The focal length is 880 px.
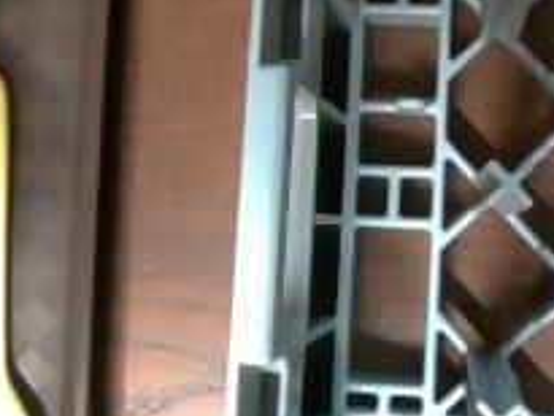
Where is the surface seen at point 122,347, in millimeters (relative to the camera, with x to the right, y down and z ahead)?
(-51, 46, 302)

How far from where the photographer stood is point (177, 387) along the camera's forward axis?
0.298 m

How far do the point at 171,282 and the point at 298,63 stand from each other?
118 mm

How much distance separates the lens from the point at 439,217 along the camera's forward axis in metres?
0.267

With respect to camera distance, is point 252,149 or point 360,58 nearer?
point 252,149

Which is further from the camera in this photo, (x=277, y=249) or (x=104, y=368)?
(x=104, y=368)

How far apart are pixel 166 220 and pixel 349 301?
6.8cm

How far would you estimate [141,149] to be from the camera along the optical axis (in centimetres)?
30.1

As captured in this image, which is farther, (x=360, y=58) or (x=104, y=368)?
(x=104, y=368)

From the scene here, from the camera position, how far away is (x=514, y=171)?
10.27 inches

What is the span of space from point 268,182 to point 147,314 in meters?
0.124

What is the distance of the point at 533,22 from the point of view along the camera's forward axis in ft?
0.902

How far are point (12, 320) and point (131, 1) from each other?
0.115 metres

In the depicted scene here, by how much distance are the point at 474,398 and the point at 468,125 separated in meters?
0.088

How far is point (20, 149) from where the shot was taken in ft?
1.000

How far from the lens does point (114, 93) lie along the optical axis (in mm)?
303

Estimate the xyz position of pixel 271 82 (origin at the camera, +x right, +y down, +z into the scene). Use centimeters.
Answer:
(-0.1, -2.8, 19.2)

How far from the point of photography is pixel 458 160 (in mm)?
266

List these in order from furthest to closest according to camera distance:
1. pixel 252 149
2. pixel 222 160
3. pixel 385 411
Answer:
pixel 222 160 → pixel 385 411 → pixel 252 149

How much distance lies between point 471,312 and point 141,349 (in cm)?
11.0

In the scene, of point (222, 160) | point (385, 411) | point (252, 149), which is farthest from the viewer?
point (222, 160)

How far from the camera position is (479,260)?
0.279m

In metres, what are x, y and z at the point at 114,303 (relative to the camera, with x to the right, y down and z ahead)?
(-0.054, 0.032, 0.303)
